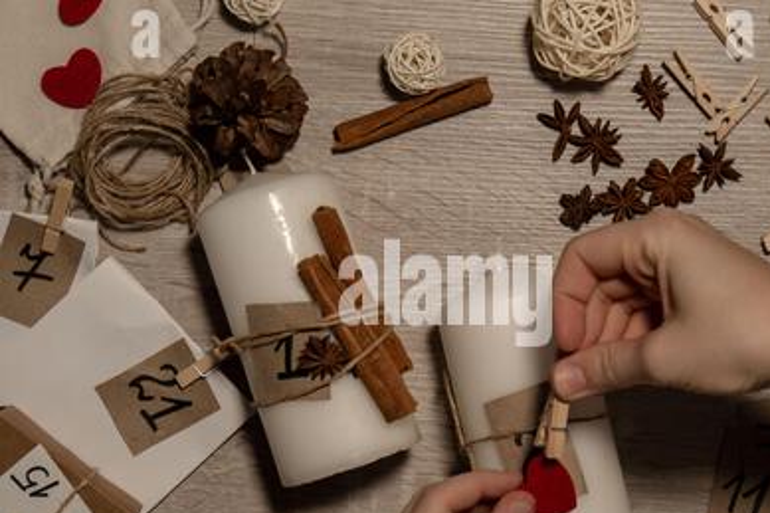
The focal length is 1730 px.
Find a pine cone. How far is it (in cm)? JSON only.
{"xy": [246, 105], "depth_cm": 81.5}
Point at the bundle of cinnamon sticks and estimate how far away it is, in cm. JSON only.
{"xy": [361, 333], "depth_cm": 79.5}
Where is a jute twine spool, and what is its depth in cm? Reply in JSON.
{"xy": [129, 145], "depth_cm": 85.5}
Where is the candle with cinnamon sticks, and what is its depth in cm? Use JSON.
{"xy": [274, 278], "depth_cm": 79.4}
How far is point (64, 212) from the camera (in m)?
0.840
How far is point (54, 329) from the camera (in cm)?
84.4
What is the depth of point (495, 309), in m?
0.794
